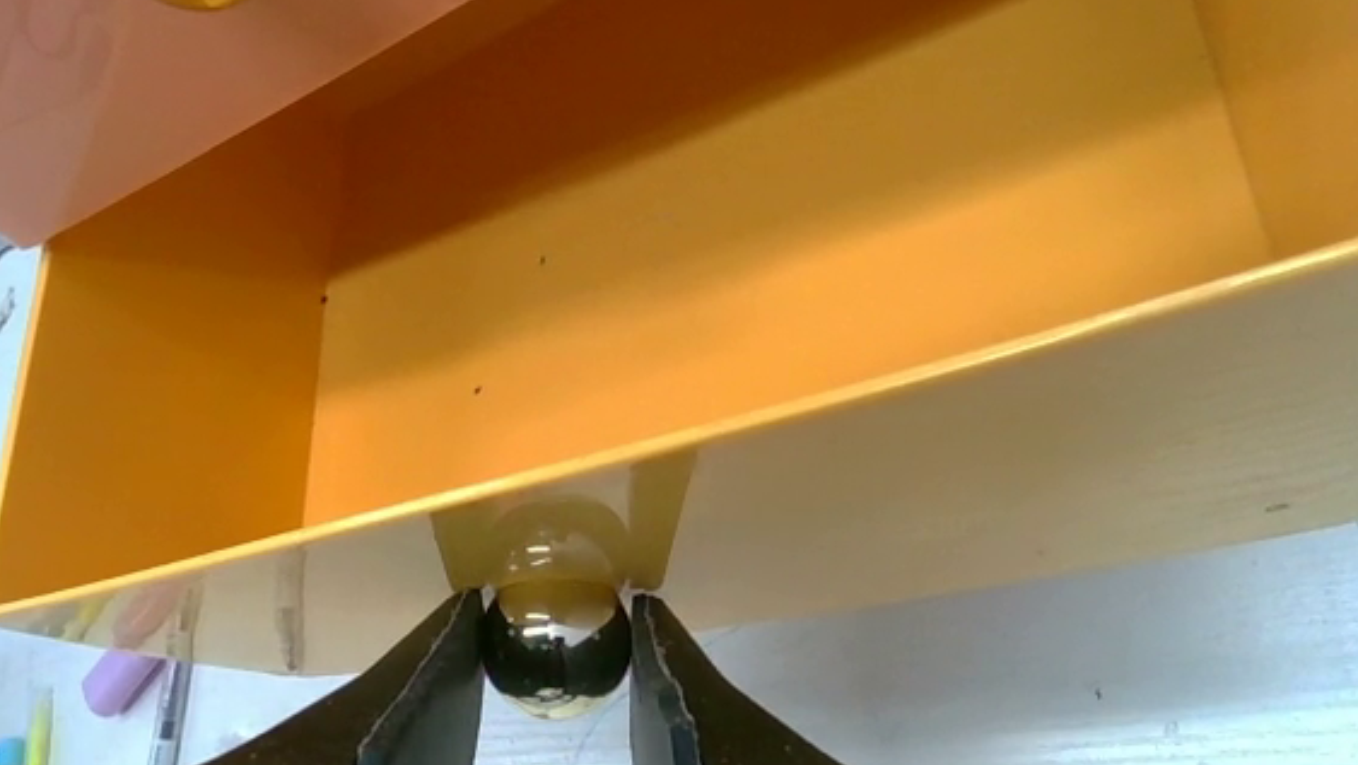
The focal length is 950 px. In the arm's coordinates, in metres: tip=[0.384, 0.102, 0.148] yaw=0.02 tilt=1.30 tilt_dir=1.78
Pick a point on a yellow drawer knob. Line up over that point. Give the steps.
Yellow drawer knob: pixel (555, 611)
Spot straight below the gripper: (556, 621)
Error right in the picture ~ 0.007 m
Error up in the picture ~ -0.002 m
Picture right, in the arm's axes = (cos(yaw), sin(yaw)) = (cos(0.02), sin(0.02)) = (1.000, 0.020)
Picture up, in the arm's axes = (-sin(yaw), cos(yaw)) = (-0.020, 1.000)
Move = error right * picture right + error up * picture up = 0.007 * (1.000, 0.020) + (-0.002) * (-0.020, 1.000) = (0.007, -0.002) m
Goal = tip + move = (0.384, 0.102) + (0.007, -0.002) = (0.391, 0.100) m
Distance to move = sqrt(0.007**2 + (-0.002)**2) = 0.007 m
Lined up before moving (within 0.02 m)? 0.007 < 0.02, so yes
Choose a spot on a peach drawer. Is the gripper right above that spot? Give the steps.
Peach drawer: pixel (377, 22)
Spot straight below the gripper: (556, 621)
Error right in the picture ~ 0.001 m
Error up in the picture ~ 0.079 m
Picture right, in the arm's axes = (cos(yaw), sin(yaw)) = (cos(0.02), sin(0.02)) = (1.000, 0.020)
Picture up, in the arm's axes = (-sin(yaw), cos(yaw)) = (-0.020, 1.000)
Move = error right * picture right + error up * picture up = 0.001 * (1.000, 0.020) + 0.079 * (-0.020, 1.000) = (-0.001, 0.079) m
Goal = tip + move = (0.384, 0.102) + (-0.001, 0.079) = (0.383, 0.181) m
Distance to move = sqrt((-0.001)**2 + 0.079**2) = 0.079 m
Lined up (within 0.02 m)? 0.079 >= 0.02, so no
